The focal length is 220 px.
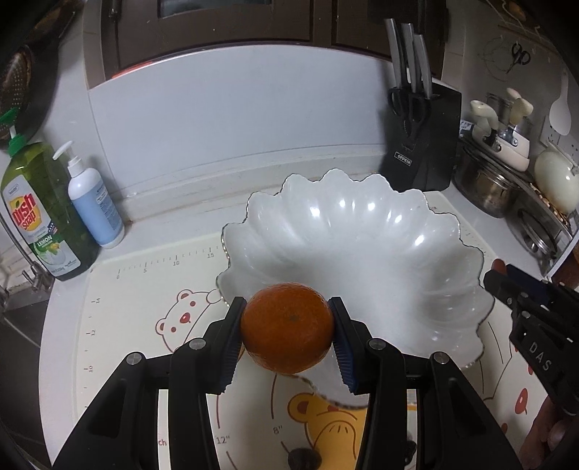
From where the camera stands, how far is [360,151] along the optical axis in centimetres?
40.7

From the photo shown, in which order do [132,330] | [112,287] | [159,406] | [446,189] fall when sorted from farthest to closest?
[446,189], [112,287], [132,330], [159,406]

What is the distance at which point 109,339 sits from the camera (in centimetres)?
18.4

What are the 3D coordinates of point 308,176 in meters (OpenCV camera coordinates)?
(0.041, -0.128, 0.397)

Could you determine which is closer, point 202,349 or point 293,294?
point 202,349

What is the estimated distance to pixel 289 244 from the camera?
270 millimetres

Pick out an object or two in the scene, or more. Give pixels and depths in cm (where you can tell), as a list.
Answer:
- pale backsplash (231,119): 29.5 cm
- white countertop (188,231): 30.9 cm
- white pump bottle (94,202)

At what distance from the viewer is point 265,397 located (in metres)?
0.16

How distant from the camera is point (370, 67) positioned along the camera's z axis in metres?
0.28

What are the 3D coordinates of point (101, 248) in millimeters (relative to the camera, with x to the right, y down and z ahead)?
(-315, 6, 281)

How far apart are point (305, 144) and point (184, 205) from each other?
23.7 cm

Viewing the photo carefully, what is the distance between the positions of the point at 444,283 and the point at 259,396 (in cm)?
24.0

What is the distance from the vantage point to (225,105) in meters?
0.28

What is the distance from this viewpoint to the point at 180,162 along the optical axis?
0.31 m

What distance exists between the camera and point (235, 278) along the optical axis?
18.9 centimetres

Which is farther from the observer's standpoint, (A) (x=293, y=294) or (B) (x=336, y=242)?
(B) (x=336, y=242)

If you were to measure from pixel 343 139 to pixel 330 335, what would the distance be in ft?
1.28

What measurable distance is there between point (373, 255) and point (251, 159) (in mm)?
246
